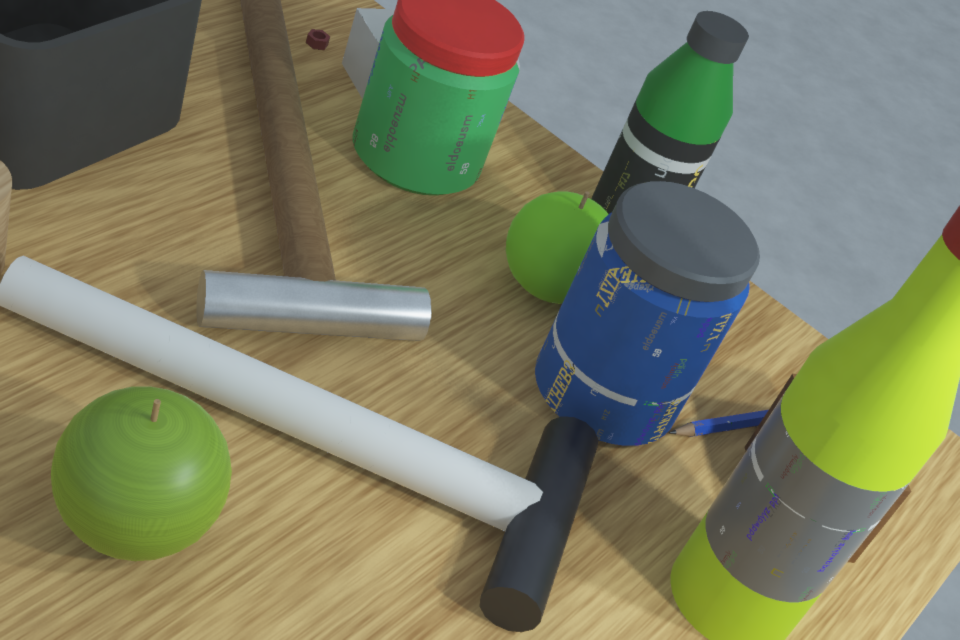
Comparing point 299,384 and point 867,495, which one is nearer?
point 867,495

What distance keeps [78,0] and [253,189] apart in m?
0.157

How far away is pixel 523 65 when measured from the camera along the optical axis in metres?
2.206

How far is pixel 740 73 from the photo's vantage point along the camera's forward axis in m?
2.417

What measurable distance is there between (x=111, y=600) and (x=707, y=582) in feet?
0.817

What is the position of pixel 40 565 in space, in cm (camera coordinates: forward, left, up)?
(51.7, 17.0, -9.5)

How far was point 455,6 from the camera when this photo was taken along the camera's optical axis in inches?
28.72

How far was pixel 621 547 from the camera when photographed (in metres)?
0.614

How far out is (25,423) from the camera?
563 millimetres

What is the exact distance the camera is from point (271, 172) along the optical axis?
2.330 feet

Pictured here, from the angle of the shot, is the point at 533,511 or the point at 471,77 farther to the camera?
the point at 471,77

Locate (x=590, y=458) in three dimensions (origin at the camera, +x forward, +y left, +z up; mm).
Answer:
(620, -51, -64)

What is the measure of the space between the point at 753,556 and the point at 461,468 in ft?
0.426

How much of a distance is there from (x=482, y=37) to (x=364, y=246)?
5.05 inches

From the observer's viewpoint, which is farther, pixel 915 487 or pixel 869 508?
pixel 915 487

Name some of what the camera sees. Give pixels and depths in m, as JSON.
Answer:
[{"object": "nut", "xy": [317, 39], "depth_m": 0.836}, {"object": "bottle", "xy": [677, 112], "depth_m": 0.713}]

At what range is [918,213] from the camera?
224.4 cm

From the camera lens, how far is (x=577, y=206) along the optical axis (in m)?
0.700
